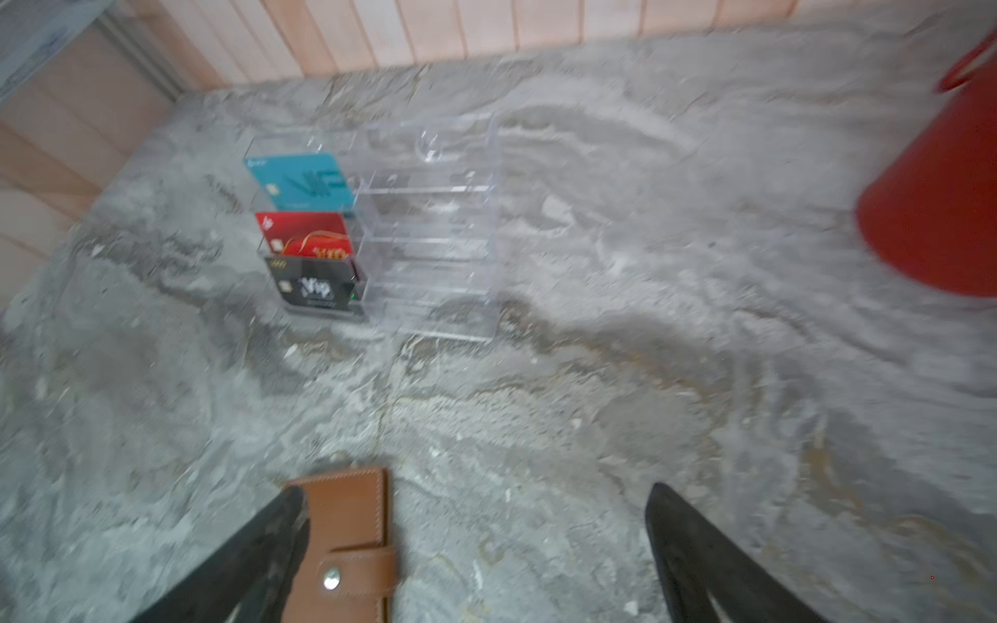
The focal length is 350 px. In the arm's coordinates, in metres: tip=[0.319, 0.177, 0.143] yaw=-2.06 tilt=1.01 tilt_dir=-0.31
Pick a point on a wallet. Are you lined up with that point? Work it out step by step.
Wallet: at (346, 544)
Where the gripper would land if lowered straight down: (532, 510)
Error right in the image: about -0.110 m
Error up in the image: about -0.015 m
Image right, in the arm's axes = (cos(yaw), sin(yaw)) = (cos(-2.06), sin(-2.06)) = (-0.470, -0.883)
Image up, in the arm's axes = (-sin(yaw), cos(yaw)) = (0.883, -0.470)
Move = error right * image right + error up * image up = -0.110 * (-0.470, -0.883) + (-0.015) * (0.883, -0.470) = (0.038, 0.104) m
New position = tip + move = (0.319, 0.177) + (0.038, 0.104) = (0.357, 0.281) m
Length of the move = sqrt(0.038^2 + 0.104^2) = 0.111 m
Lined up (within 0.02 m)? 0.111 >= 0.02, so no
